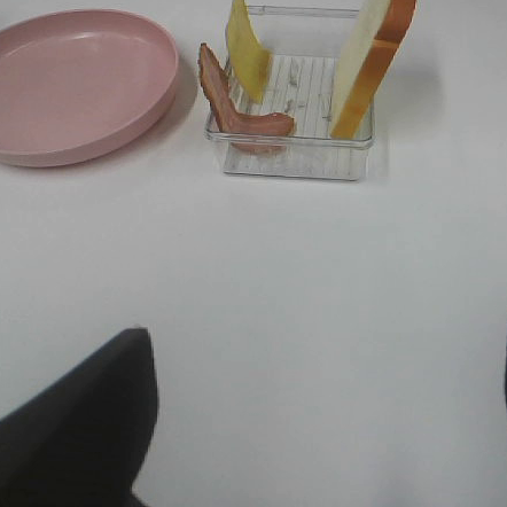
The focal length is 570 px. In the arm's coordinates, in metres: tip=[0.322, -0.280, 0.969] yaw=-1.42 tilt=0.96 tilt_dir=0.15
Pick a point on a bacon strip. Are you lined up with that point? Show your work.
Bacon strip: pixel (213, 82)
Where the gripper would land if it went straight down: below the picture
Gap right in the picture ≈ -0.079 m
Gap up in the picture ≈ 0.298 m
Picture right, in the arm's axes = (cos(yaw), sin(yaw)) = (cos(-1.42), sin(-1.42)) = (0.150, -0.989)
Picture up, in the arm's axes = (-sin(yaw), cos(yaw)) = (0.989, 0.150)
Move = gap right × picture right + gap up × picture up = -0.079 × (0.150, -0.989) + 0.298 × (0.989, 0.150) = (0.283, 0.123) m
Goal = tip + move = (0.322, -0.280) + (0.283, 0.123) = (0.605, -0.157) m
Distance to move = √(0.283² + 0.123²) = 0.309 m
Lined up (within 0.02 m)? 0.309 ≥ 0.02, so no
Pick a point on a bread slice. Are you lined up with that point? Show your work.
Bread slice: pixel (384, 16)
Where the gripper would land if it went straight down: below the picture
Gap right in the picture ≈ 0.052 m
Gap up in the picture ≈ 0.314 m
Picture right, in the arm's axes = (cos(yaw), sin(yaw)) = (cos(-1.42), sin(-1.42)) = (0.150, -0.989)
Picture up, in the arm's axes = (-sin(yaw), cos(yaw)) = (0.989, 0.150)
Move = gap right × picture right + gap up × picture up = 0.052 × (0.150, -0.989) + 0.314 × (0.989, 0.150) = (0.318, -0.004) m
Goal = tip + move = (0.322, -0.280) + (0.318, -0.004) = (0.640, -0.284) m
Distance to move = √(0.318² + (-0.004)²) = 0.318 m
Lined up (within 0.02 m)? 0.318 ≥ 0.02, so no
